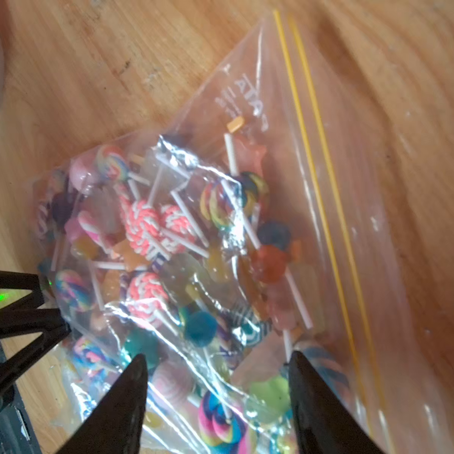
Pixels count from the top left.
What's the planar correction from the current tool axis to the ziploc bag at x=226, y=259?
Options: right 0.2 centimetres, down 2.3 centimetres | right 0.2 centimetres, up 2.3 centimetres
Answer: right 0.2 centimetres, up 2.3 centimetres
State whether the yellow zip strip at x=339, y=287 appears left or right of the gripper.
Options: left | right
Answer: right
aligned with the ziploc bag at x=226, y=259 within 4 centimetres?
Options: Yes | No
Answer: Yes
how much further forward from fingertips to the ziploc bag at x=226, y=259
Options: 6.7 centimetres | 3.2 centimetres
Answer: 3.2 centimetres
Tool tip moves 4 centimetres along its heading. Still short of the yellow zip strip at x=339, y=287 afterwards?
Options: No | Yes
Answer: No
